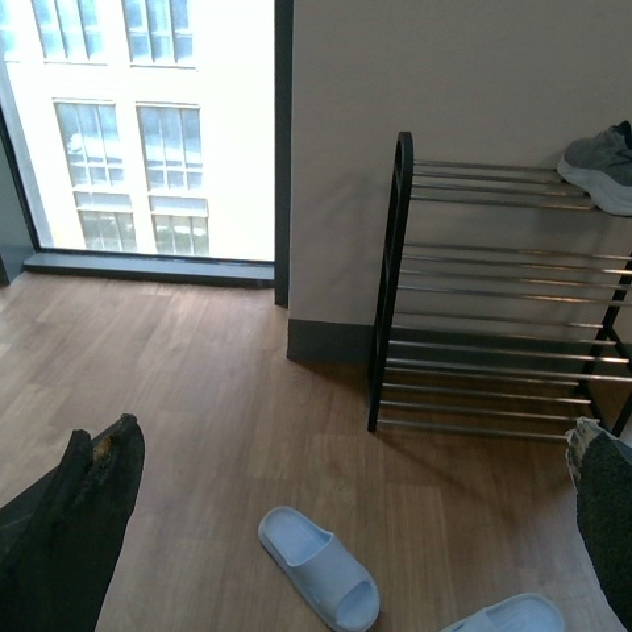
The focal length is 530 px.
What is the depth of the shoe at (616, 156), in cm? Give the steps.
Real size ~ 12.2 cm
Edge pixels: (606, 211), (623, 122)
Apparent size = sqrt((623 - 606)**2 + (211 - 122)**2) = 91 px
Depth = focal length * real size / apparent size = 530 * 12.2 / 91 = 71.1 cm
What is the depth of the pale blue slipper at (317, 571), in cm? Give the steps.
Real size ~ 8.4 cm
Edge pixels: (298, 589), (344, 547)
Apparent size = sqrt((344 - 298)**2 + (589 - 547)**2) = 62 px
Depth = focal length * real size / apparent size = 530 * 8.4 / 62 = 71.8 cm
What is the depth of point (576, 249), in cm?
100.6
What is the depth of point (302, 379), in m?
1.12
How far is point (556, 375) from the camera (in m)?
1.07
